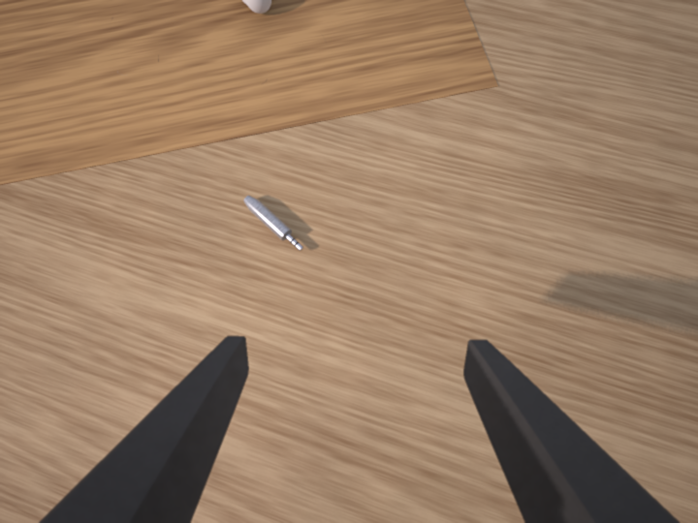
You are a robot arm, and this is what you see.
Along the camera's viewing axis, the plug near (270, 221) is 215 mm out.
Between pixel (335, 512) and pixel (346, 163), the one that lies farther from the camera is pixel (346, 163).
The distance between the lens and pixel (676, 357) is 196 mm.
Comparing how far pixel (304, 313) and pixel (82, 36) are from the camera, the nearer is pixel (304, 313).
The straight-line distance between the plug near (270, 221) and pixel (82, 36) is 232 mm.
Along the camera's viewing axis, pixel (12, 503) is 185 mm out.
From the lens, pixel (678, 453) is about 183 mm away.
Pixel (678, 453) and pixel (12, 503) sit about 364 mm from each other.
